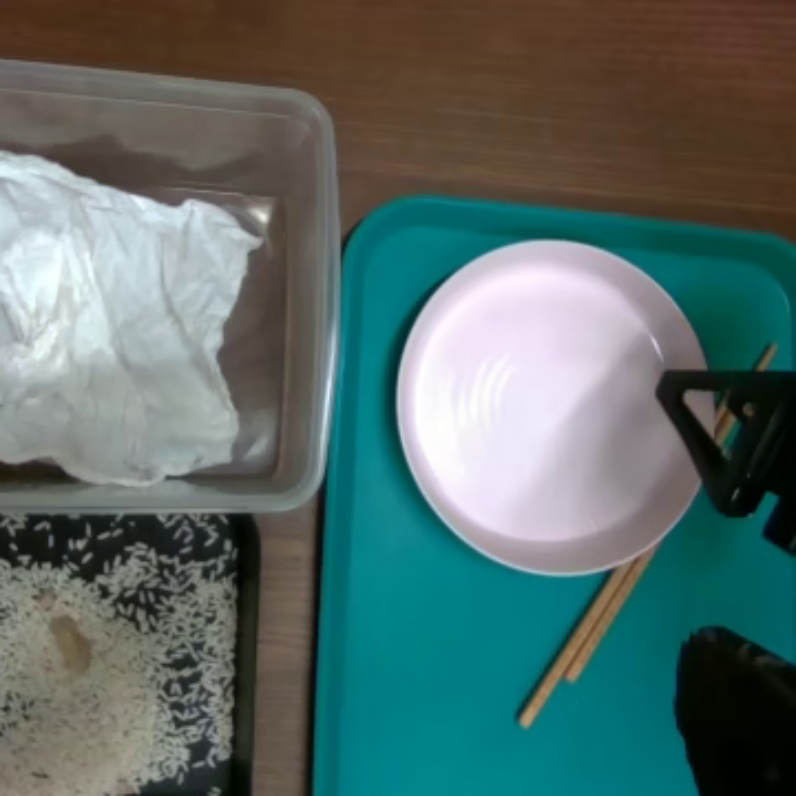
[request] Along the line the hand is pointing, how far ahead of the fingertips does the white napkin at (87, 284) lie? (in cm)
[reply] Roughly 29.1 cm.
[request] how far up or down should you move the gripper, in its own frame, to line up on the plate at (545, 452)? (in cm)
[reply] For the arm to point straight at the plate at (545, 452), its up/down shift in the gripper's own frame is 13.7 cm down.
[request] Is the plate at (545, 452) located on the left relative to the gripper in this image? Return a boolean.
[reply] False
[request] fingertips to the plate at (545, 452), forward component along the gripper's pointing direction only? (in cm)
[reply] Around 28.9 cm to go.
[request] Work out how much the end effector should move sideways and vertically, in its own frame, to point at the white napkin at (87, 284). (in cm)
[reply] It's 13.2 cm to the left and 3.8 cm down.
